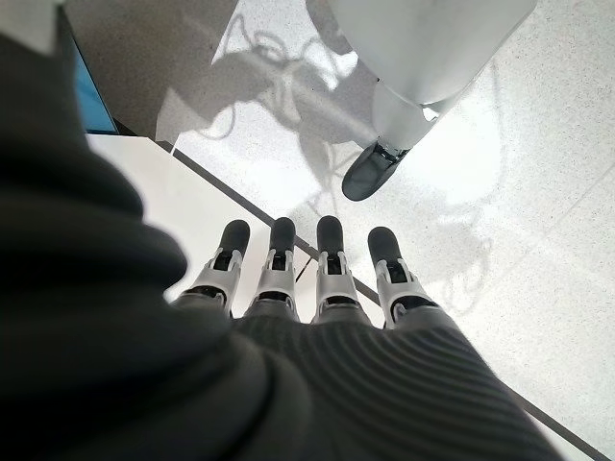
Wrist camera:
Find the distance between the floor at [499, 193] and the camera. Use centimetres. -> 46.4
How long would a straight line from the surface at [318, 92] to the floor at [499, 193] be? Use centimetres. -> 34.2
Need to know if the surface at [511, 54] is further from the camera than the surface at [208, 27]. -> No
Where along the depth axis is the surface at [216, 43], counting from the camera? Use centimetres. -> 53.4
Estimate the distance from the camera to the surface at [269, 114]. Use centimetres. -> 53.6
